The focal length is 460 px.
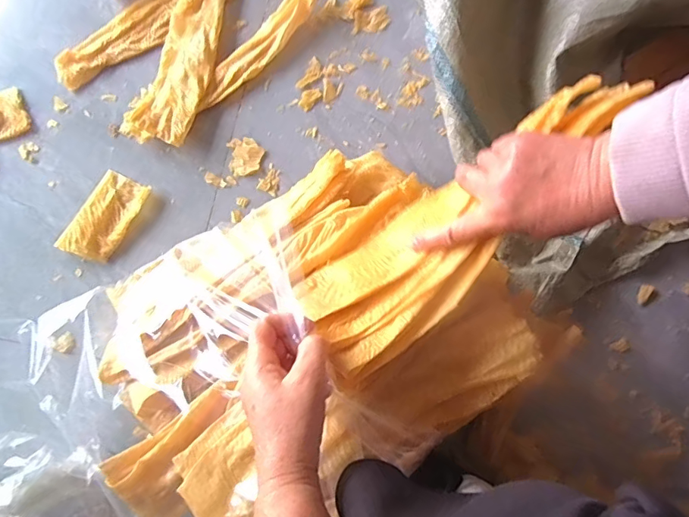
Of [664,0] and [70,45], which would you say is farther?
[70,45]

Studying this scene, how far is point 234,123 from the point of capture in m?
0.660

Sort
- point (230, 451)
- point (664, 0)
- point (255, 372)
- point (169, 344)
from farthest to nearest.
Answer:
point (664, 0)
point (169, 344)
point (230, 451)
point (255, 372)

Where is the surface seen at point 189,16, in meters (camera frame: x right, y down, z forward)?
(-0.231, -0.361, 0.681)

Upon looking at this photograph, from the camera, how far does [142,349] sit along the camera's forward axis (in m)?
0.468

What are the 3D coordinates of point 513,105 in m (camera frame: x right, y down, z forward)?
(0.234, -0.212, 0.639)

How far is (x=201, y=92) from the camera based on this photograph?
64.9cm

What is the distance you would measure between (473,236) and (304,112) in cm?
38.6

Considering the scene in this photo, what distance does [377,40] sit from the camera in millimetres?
699

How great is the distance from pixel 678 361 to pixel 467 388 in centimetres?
36.5

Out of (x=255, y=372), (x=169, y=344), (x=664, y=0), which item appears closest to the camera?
(x=255, y=372)

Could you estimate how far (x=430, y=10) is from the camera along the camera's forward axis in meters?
0.546

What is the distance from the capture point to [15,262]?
611 mm

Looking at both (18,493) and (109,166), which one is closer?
(18,493)

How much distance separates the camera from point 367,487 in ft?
0.934

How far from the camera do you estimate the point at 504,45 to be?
60.0 centimetres

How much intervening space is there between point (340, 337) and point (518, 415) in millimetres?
304

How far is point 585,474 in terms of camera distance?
550mm

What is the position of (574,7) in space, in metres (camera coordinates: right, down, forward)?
(0.271, -0.295, 0.543)

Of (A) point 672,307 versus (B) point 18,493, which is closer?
(B) point 18,493

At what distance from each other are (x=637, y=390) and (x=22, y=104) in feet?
3.019

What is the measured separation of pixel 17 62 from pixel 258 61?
361mm

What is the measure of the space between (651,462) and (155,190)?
711 millimetres
